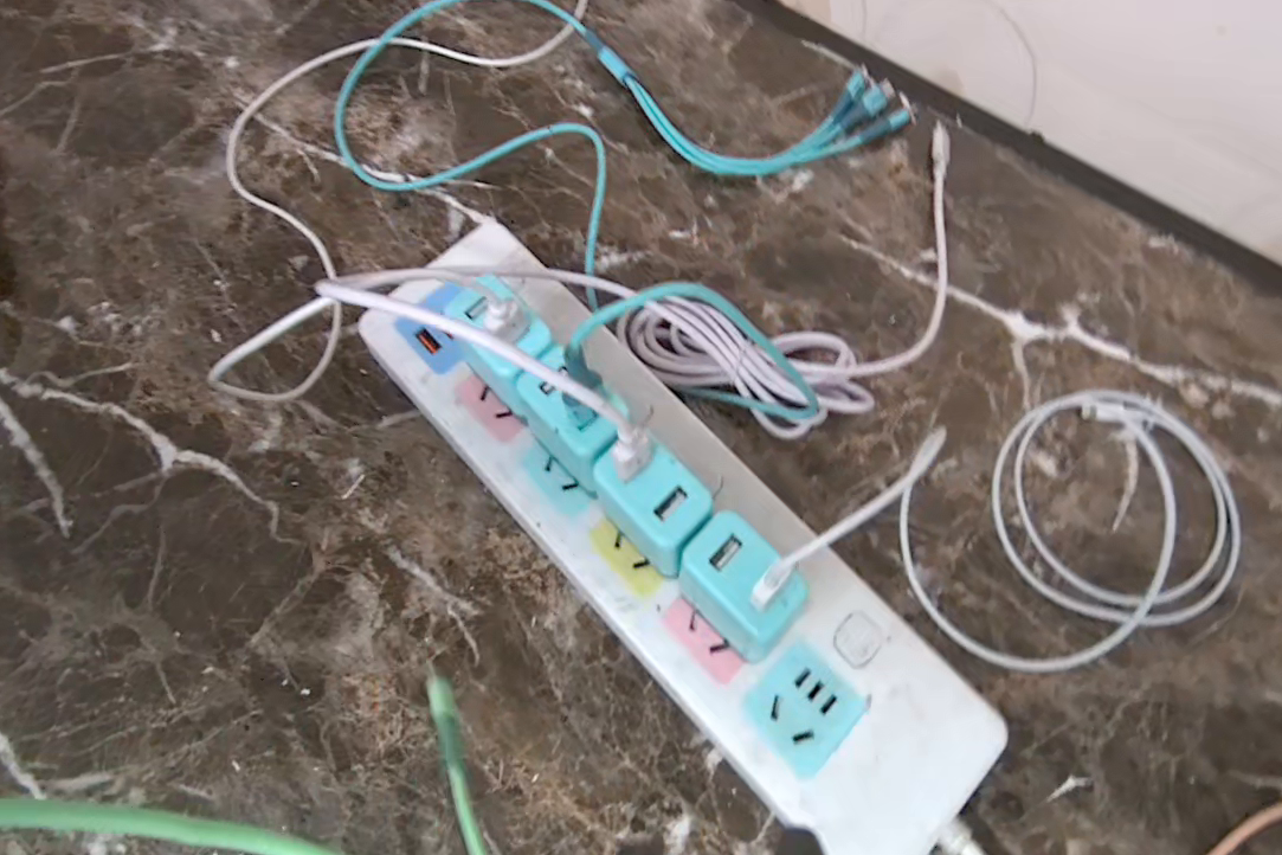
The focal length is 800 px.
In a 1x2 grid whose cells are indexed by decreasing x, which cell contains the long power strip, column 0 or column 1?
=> column 0
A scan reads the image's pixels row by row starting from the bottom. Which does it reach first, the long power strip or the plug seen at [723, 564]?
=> the long power strip
